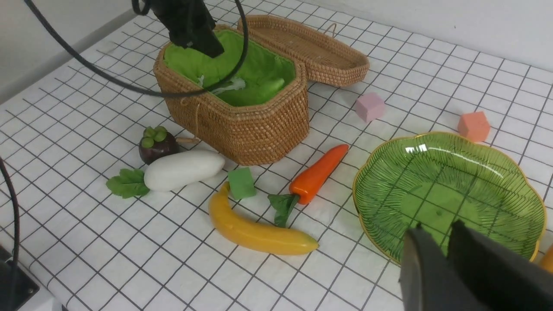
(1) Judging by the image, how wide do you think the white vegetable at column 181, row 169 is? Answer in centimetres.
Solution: 5.2 centimetres wide.
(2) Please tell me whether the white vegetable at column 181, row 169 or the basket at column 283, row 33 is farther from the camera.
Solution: Farther: the basket
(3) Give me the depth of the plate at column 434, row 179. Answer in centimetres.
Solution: Looks like 61.2 centimetres.
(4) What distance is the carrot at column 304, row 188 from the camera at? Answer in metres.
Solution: The camera is 0.583 metres from the carrot at column 304, row 188.
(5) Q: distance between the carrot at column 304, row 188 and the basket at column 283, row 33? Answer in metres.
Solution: About 0.408 metres.
